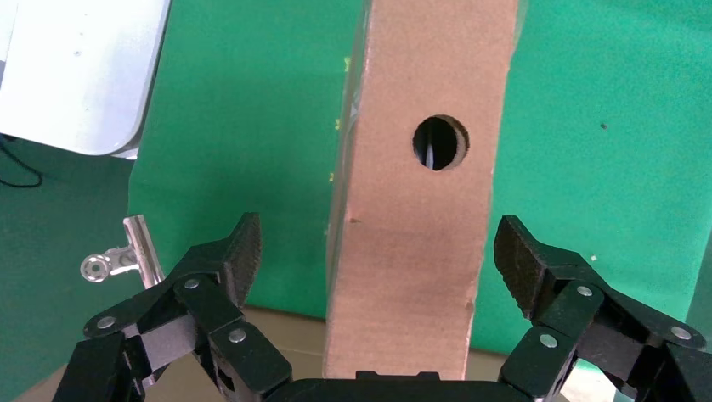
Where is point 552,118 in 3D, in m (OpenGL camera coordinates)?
(0.187, 0.079, -0.349)

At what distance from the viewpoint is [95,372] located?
0.240 feet

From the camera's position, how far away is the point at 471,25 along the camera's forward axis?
12.6 cm

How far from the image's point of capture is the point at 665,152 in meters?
0.355

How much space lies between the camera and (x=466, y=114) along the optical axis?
12.6 centimetres

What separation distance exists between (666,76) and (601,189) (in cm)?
12.3

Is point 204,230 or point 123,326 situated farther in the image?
point 204,230

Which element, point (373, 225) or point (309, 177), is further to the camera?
point (309, 177)

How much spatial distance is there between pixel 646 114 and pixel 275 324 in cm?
40.3

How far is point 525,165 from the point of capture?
34.9cm

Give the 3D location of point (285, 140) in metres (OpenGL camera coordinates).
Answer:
(-0.064, 0.055, -0.334)

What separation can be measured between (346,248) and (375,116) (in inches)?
1.80

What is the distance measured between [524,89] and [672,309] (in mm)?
266

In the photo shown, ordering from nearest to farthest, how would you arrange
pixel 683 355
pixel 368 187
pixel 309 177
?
pixel 683 355 < pixel 368 187 < pixel 309 177

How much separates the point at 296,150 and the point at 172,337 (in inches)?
9.97

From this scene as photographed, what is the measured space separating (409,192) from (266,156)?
0.764 ft

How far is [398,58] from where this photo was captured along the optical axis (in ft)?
0.411

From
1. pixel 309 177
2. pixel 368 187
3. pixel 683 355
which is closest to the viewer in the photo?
pixel 683 355

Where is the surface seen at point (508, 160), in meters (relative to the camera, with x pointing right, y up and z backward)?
(0.142, 0.038, -0.345)

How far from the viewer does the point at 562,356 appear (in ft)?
0.256

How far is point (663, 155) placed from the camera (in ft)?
1.164

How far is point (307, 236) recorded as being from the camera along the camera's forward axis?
337 mm

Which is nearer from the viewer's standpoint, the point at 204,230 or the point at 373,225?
the point at 373,225
